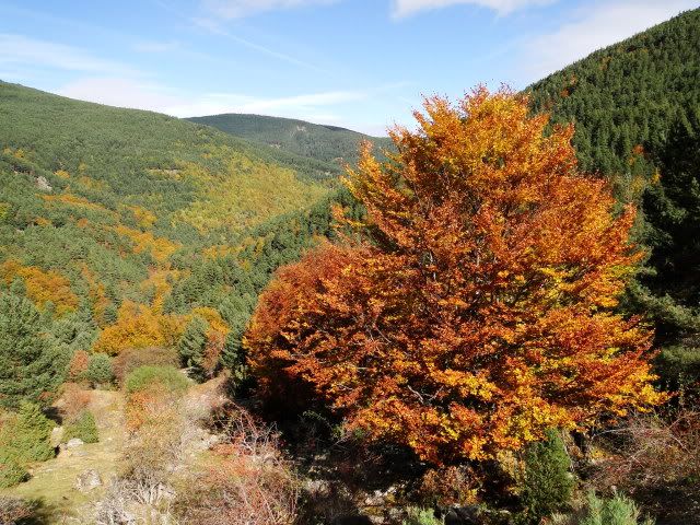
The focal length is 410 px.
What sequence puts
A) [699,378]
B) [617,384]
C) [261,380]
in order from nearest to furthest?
1. [617,384]
2. [699,378]
3. [261,380]

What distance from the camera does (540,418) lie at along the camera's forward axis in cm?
1048

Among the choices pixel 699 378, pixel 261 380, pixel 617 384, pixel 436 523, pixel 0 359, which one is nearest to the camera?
pixel 436 523

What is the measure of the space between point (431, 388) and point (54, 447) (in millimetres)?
32408

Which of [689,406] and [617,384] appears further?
[689,406]

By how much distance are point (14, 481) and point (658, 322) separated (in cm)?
3429

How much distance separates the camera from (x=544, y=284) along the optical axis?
41.0ft

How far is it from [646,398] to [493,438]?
4987mm

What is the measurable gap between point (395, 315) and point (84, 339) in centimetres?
7513

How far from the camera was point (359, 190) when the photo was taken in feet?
50.9

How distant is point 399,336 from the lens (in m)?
11.9

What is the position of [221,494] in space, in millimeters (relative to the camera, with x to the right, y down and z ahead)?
(-4663, 8434, 14750)

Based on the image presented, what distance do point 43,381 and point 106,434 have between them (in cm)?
735

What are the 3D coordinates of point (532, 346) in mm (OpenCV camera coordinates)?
(5072, 2330, 11320)

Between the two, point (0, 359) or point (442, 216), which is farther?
point (0, 359)

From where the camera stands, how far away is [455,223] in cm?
1127

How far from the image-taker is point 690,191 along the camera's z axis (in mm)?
16406

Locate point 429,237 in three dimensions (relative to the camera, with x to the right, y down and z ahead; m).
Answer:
(2.20, -0.68, 11.26)

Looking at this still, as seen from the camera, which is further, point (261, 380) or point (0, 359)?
point (0, 359)

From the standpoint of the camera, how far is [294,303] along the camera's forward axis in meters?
25.9

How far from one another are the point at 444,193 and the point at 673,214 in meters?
12.3

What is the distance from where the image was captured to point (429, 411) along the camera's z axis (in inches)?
444

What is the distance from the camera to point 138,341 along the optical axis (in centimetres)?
6725
